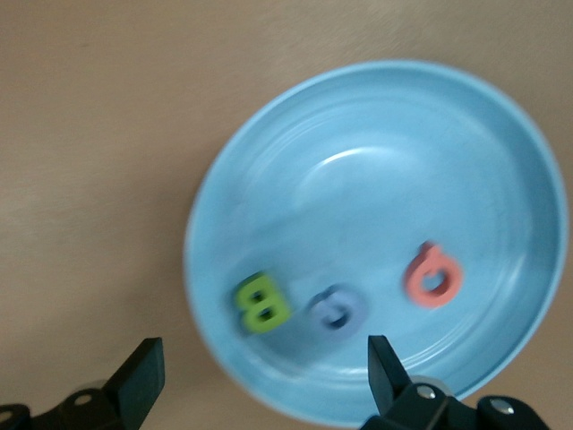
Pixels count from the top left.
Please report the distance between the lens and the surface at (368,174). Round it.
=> around 19 centimeters
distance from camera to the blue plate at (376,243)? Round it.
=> around 20 centimeters
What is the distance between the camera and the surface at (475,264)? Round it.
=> around 20 centimeters
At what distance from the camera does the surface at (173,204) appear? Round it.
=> around 19 centimeters
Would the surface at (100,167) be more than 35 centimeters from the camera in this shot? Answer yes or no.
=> no
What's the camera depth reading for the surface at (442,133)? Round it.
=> around 18 centimeters
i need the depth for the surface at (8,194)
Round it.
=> around 18 centimeters
